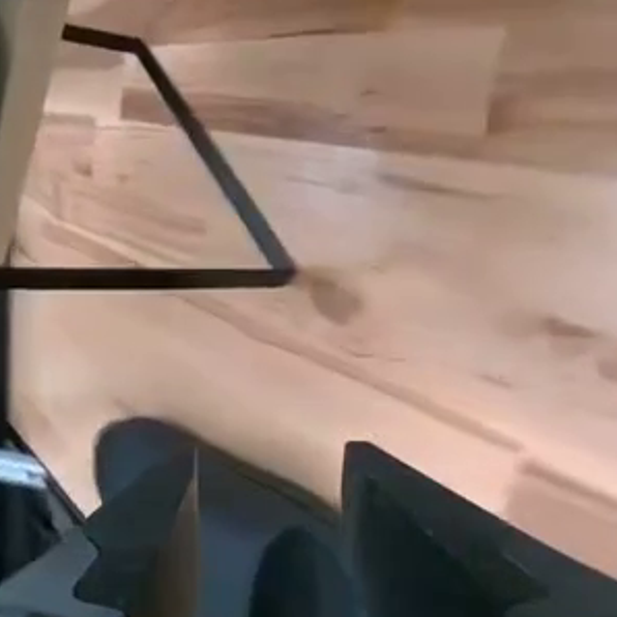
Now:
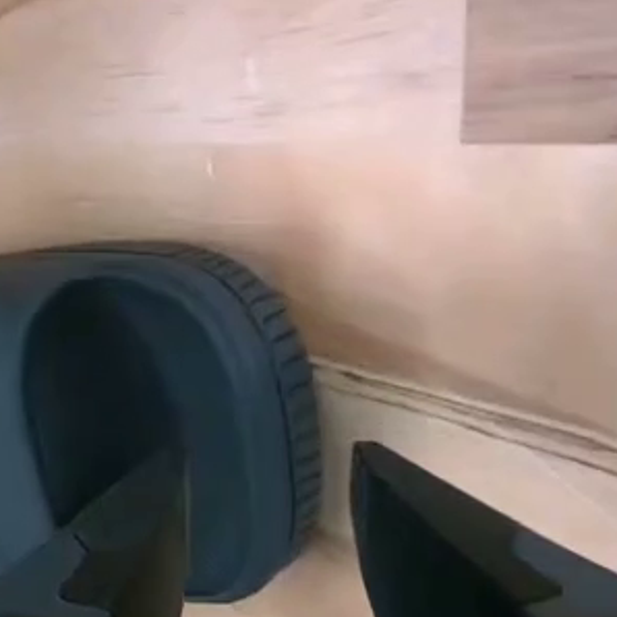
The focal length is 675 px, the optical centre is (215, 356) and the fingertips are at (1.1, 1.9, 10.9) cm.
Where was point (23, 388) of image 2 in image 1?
[254, 585]
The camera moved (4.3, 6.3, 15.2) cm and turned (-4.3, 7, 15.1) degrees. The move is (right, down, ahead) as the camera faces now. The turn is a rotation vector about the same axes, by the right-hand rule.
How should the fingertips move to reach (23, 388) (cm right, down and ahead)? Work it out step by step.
In image 1: (254, 585)
Lens distortion: small
Corrected for the turn = (254, 585) rotated by (4.3, -7, -15.1) degrees = (223, 523)
Parallax in x = 223 - 23 = 200 px
Pixels from centre = 223 - 215 = 8 px
Depth = (focal length * move right - pixels from centre * move ahead) / parallax = (675 * 4.3 - 8 * 15.2) / 200 = (2902.5 - 121.6) / 200 = 2780.9 / 200 = 13.9 cm
Right of the camera = (x - centre x) * depth / focal length = (23 - 215) * 13.9 / 675 = -4.0 cm
Down from the camera = (y - centre y) * depth / focal length = (388 - 356) * 13.9 / 675 = 0.7 cm
From the fingertips = (right, down, depth) - fingertips = (-4.0, 0.7, 13.9) - (1.1, 1.9, 10.9) = (-5.1, -1.2, 3.0) cm
Would closing now pinch that exact spot? no
